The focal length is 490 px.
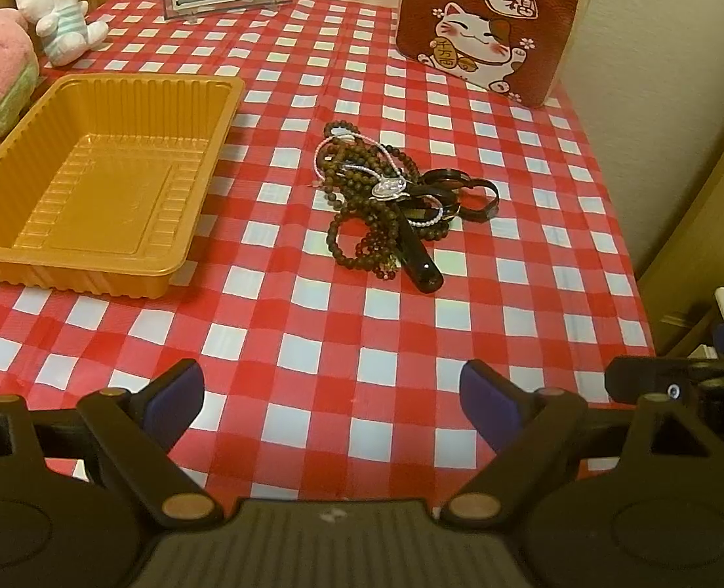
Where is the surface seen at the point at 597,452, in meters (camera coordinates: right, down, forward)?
(0.050, 0.035, 0.091)

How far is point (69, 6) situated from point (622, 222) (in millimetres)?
1239

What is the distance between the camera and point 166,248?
0.38m

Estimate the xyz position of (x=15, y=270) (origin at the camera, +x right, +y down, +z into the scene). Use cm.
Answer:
(-26.3, -1.2, 30.4)

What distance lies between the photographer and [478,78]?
60.8 cm

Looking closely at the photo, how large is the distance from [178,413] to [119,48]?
687 mm

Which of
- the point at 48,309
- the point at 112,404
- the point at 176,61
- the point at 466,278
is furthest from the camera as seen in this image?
the point at 176,61

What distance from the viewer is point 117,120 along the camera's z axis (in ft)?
1.50

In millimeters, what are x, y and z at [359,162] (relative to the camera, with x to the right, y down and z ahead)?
(-2, -126, 460)

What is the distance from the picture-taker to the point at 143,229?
388 mm

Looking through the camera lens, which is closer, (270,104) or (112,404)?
(112,404)

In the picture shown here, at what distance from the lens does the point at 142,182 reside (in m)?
0.42

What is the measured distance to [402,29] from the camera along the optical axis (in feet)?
2.02

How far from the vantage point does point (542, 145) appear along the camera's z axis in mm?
545

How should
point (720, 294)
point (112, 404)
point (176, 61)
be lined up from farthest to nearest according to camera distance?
point (720, 294) → point (176, 61) → point (112, 404)

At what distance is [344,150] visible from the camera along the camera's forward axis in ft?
1.52

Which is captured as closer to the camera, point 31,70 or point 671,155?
point 31,70

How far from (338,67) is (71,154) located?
0.36 metres

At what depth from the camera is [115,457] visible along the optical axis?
72mm

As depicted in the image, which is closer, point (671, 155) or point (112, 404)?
point (112, 404)

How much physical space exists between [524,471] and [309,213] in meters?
0.38

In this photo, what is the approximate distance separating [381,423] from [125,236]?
10.30 inches

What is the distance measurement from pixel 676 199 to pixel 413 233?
978 mm
